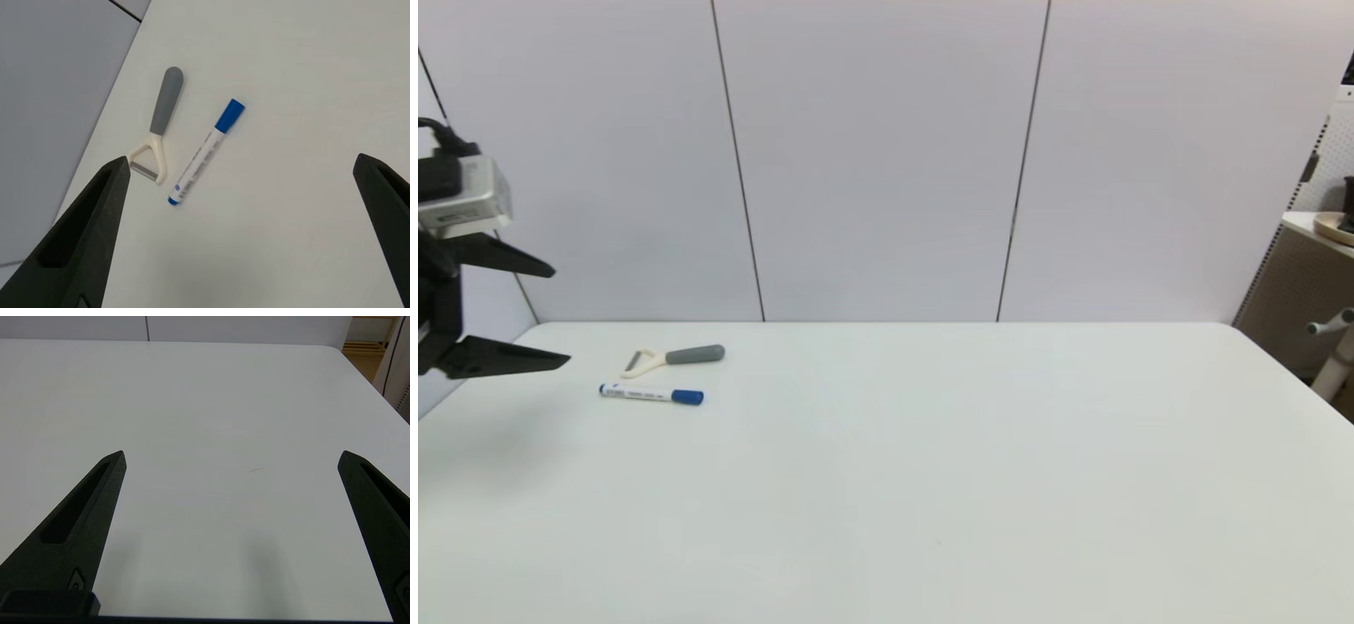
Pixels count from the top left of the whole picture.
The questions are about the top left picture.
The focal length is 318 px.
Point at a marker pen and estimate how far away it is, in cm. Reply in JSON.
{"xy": [206, 150], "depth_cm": 37.1}
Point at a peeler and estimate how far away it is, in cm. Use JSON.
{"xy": [158, 129], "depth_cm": 40.4}
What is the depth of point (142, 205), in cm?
42.9
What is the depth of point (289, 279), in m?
0.335
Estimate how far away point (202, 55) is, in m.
0.393
